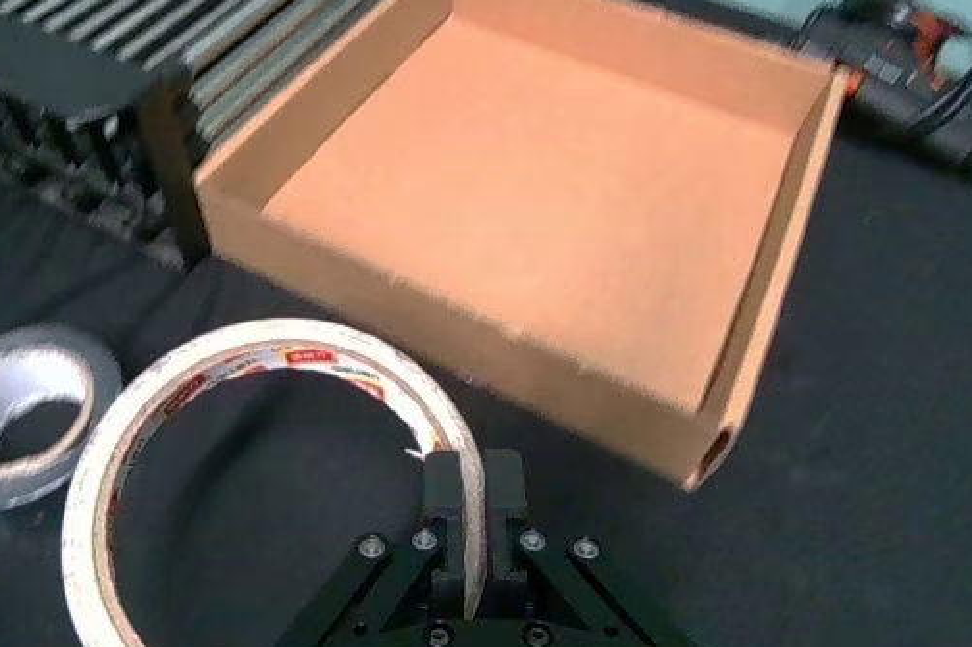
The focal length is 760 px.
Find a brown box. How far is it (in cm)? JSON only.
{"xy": [541, 178], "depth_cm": 33.3}
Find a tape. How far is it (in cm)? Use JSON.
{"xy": [24, 370], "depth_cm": 24.3}
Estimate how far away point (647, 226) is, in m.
0.317
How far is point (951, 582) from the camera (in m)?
0.226
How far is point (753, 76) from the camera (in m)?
0.353
